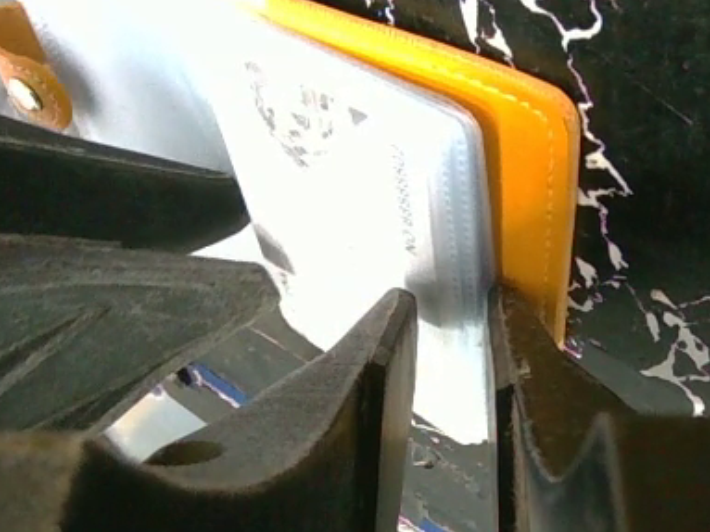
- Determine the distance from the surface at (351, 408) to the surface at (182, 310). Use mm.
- ~84 mm
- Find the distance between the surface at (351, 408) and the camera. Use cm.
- ~9.6 cm
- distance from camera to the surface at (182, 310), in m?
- ~0.172 m
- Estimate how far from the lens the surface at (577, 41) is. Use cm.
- ~10.1 cm
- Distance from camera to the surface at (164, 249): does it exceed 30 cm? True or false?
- false
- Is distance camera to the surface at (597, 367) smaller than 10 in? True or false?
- true
